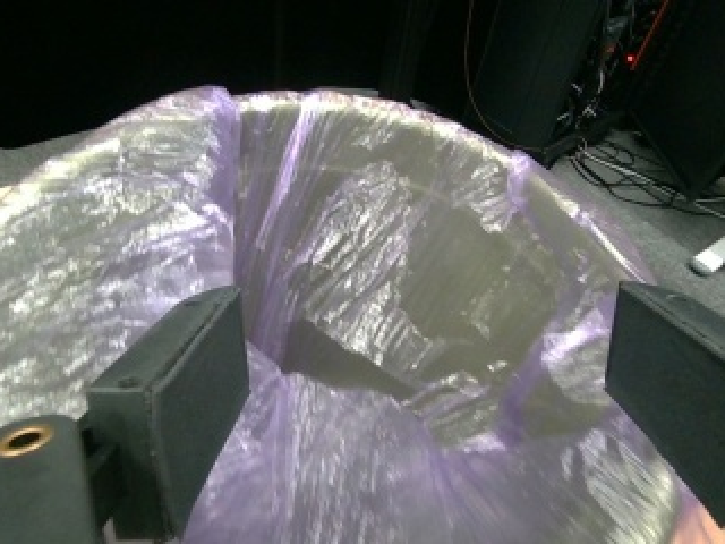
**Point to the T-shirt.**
I can't find the T-shirt in this picture.

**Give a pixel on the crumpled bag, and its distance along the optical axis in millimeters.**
(359,261), 211 millimeters

